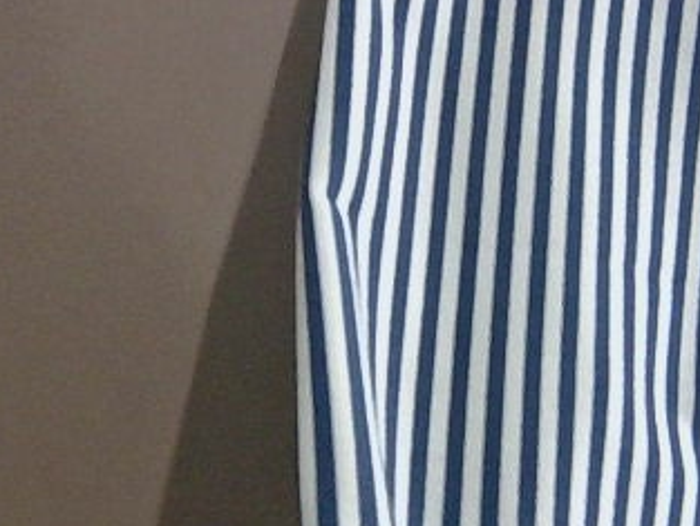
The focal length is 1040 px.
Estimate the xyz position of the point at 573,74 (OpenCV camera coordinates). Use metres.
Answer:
(0.045, -0.038, 0.211)

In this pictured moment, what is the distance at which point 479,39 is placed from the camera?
0.679ft

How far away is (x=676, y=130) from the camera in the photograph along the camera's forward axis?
0.217 m

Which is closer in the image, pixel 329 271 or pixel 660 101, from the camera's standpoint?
pixel 329 271

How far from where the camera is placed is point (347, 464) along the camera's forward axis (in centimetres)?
17.5

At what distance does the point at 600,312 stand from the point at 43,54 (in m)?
0.121

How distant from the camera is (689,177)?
21.7 centimetres

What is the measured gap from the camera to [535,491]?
20.2 cm

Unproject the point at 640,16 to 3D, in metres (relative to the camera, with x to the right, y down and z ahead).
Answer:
(0.060, -0.051, 0.216)

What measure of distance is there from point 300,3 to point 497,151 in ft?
0.160

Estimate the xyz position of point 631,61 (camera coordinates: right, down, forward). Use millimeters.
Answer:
(58, -42, 215)

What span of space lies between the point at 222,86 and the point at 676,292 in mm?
101

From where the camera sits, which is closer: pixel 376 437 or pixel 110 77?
pixel 376 437

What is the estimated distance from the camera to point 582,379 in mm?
205

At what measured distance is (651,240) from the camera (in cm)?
21.4

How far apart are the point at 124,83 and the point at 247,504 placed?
0.279 ft

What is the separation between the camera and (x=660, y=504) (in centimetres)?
20.9

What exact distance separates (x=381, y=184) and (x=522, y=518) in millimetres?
69

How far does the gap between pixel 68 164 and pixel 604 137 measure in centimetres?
10.7

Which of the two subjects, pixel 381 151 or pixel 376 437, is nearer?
pixel 376 437

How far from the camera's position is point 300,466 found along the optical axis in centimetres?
17.8
